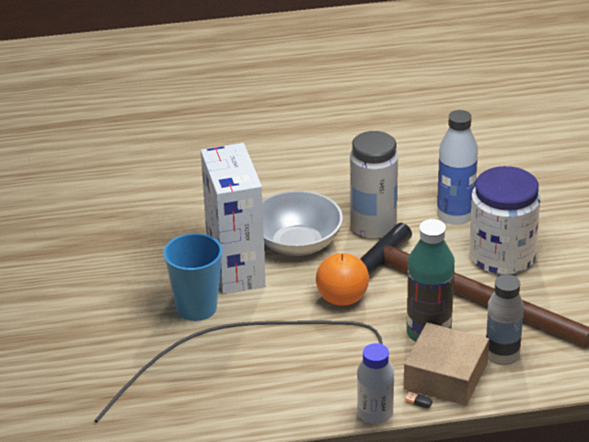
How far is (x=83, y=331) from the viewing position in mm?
2091

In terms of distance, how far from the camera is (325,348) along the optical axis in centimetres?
205.5

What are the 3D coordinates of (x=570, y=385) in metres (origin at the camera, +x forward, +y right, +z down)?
(1.993, 0.328, 0.196)

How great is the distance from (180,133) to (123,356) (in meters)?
0.49

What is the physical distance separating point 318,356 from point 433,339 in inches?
5.67

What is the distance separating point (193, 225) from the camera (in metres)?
2.26

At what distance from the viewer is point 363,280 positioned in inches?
82.38

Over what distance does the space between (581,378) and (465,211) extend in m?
0.33

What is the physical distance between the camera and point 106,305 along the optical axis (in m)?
2.13

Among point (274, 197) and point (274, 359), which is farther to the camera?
point (274, 197)

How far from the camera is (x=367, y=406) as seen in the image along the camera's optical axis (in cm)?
193.5

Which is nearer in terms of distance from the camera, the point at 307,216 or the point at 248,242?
the point at 248,242

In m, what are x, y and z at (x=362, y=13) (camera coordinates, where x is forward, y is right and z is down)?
(2.704, 0.109, -0.335)

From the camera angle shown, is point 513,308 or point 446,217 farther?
point 446,217

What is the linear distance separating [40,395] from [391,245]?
49.8 cm

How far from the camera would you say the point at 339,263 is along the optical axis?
208.9cm

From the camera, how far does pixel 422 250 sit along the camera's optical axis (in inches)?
78.23
